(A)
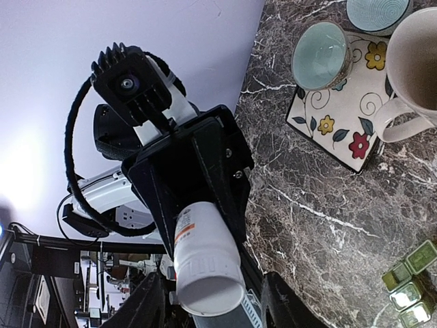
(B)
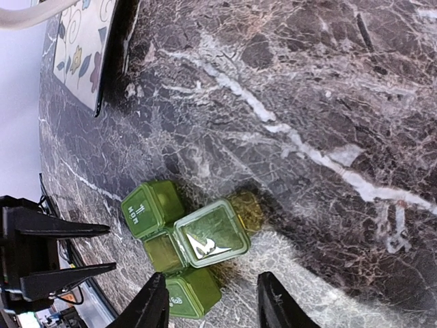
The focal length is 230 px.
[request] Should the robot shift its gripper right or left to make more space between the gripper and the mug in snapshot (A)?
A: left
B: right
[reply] A
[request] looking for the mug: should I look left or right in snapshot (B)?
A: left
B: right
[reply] A
